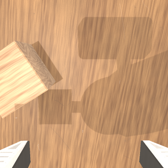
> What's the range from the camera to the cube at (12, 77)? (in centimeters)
Roughly 13.0 centimeters.
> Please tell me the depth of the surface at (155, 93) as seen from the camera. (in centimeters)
Roughly 18.8 centimeters.
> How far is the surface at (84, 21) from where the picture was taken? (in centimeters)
Roughly 17.1 centimeters.
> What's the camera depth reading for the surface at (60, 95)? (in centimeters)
Roughly 18.4 centimeters.
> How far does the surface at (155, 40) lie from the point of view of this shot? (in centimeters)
Roughly 17.8 centimeters.
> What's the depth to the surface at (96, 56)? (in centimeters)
Roughly 17.8 centimeters.
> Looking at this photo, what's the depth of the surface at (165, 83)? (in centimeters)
Roughly 18.7 centimeters.
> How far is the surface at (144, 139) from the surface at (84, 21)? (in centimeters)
Roughly 15.8 centimeters.
